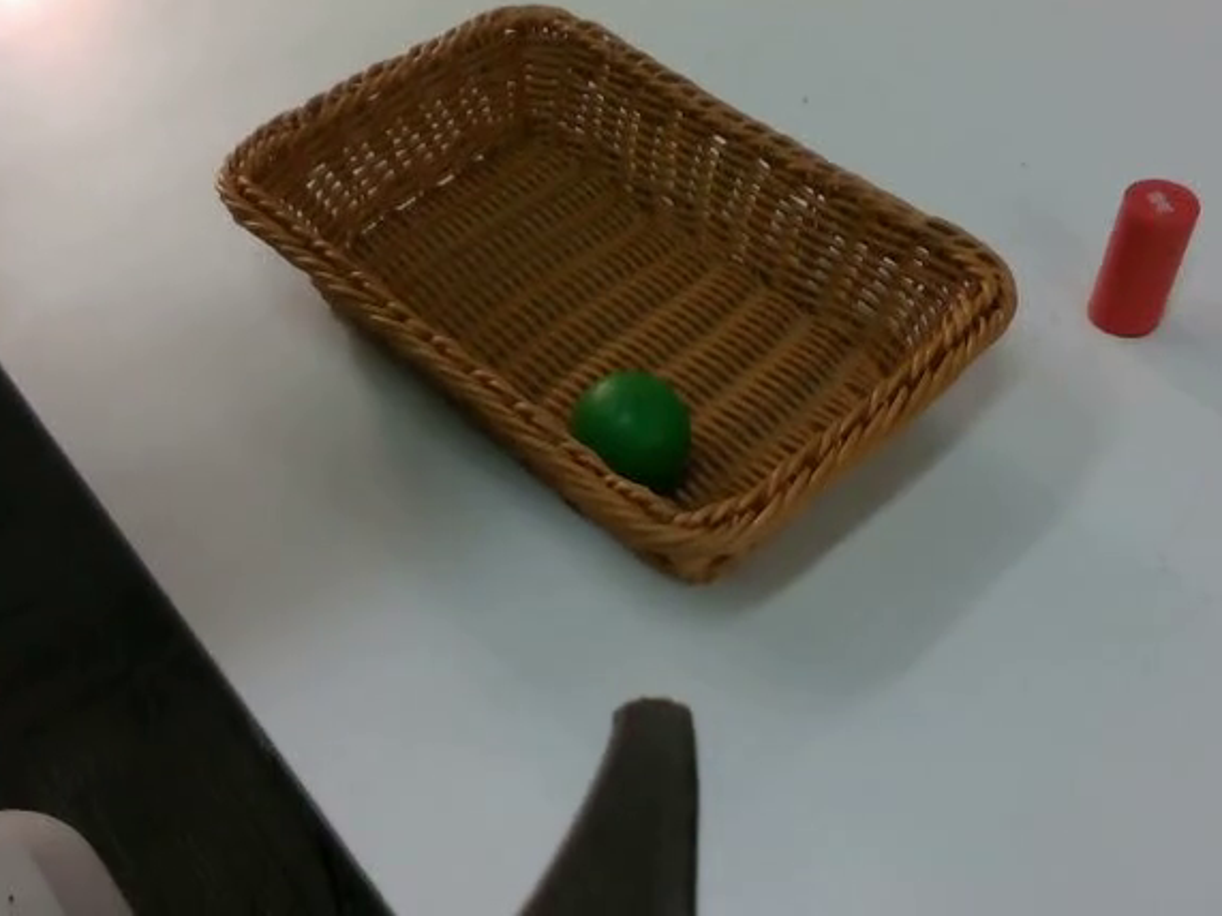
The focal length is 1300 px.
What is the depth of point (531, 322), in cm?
55.2
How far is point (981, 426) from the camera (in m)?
0.52
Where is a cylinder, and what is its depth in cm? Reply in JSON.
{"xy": [1141, 260], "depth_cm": 51.5}
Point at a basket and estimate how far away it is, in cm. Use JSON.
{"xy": [784, 155], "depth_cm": 53.6}
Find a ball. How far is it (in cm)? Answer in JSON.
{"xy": [634, 426], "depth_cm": 45.3}
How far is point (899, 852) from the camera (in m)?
0.40
